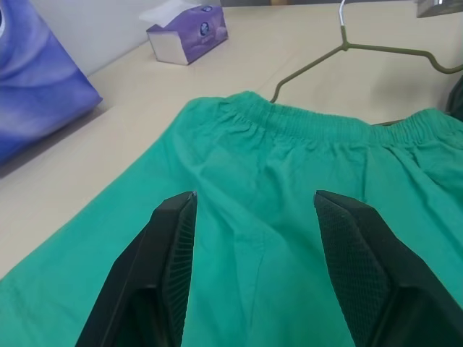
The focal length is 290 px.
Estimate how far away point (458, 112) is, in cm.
24.5
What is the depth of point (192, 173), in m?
0.257
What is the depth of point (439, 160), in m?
0.212
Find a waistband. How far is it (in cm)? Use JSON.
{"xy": [430, 124], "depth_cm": 24.0}
